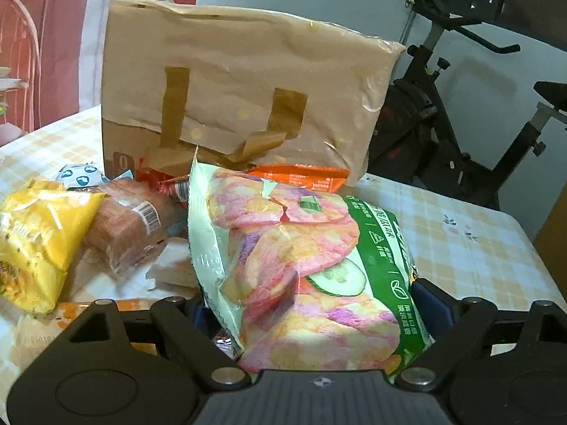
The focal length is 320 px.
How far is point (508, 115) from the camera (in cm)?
116.1
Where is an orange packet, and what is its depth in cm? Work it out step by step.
Position in the image: (300, 173)
Edges: (249, 170), (345, 182)
Apparent span = sqrt((345 - 249)**2 + (182 - 170)**2) = 97 px
True span ~ 6.7 cm
Depth = focal length * true span / apparent span = 320 * 6.7 / 97 = 22.1 cm
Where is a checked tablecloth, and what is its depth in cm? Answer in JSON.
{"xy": [456, 229], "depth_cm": 43.7}
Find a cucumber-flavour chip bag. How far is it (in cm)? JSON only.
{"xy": [300, 264], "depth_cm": 10.1}
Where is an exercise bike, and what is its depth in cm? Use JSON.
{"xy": [442, 121], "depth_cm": 118.0}
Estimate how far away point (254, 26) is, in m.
0.22
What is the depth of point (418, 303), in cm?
11.1
